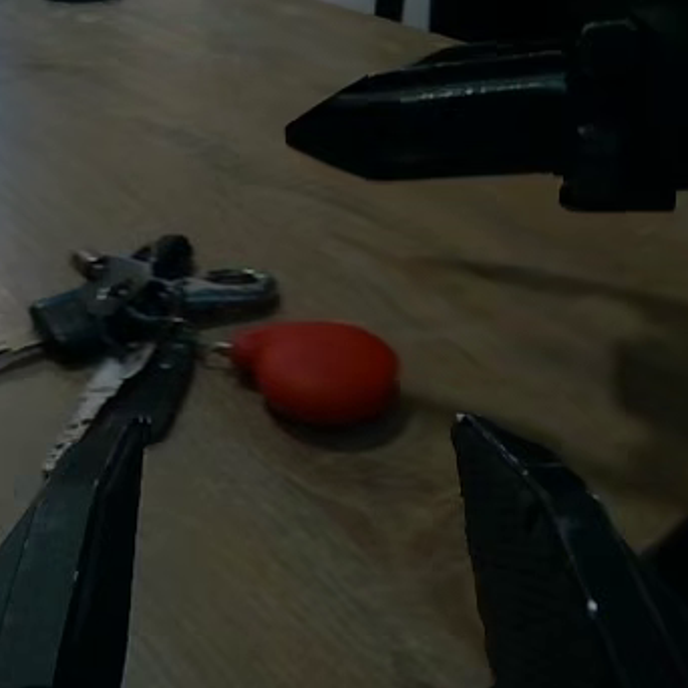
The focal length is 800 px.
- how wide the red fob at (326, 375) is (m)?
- Approximately 0.043 metres.
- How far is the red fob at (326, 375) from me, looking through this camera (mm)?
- Approximately 230 millimetres.
